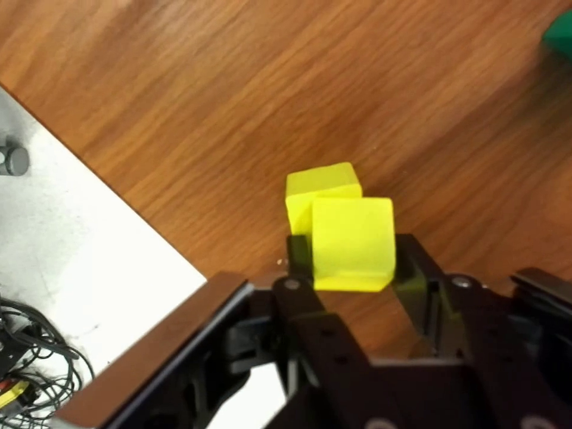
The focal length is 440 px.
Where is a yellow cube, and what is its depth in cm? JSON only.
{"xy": [353, 221], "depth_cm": 16.4}
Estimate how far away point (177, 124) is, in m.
0.193
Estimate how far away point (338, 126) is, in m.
0.190
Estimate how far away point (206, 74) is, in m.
0.184
